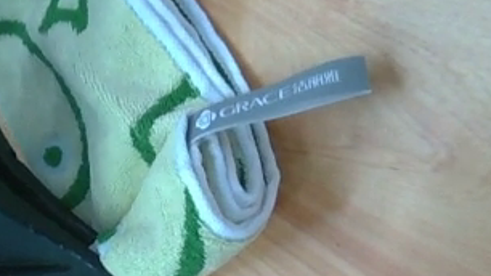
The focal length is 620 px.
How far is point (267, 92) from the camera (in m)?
0.187
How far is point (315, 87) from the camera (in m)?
0.179
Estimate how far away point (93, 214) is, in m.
0.276
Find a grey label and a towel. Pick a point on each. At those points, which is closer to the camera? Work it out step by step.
Grey label: at (342, 79), depth ≈ 17.6 cm
Towel: at (95, 52), depth ≈ 25.6 cm
Compare the depths: 17.6 < 25.6
Closer to the camera: grey label
